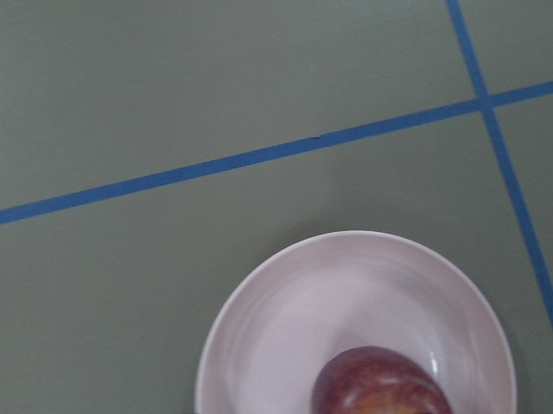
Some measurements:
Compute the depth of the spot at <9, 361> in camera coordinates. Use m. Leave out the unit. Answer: 0.276
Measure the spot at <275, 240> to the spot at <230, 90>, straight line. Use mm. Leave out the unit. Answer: 121
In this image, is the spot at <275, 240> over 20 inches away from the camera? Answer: no
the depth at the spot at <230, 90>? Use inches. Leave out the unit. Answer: 12.2
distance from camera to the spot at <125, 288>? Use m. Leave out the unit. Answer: 0.286
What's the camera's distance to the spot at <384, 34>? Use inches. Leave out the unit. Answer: 12.6
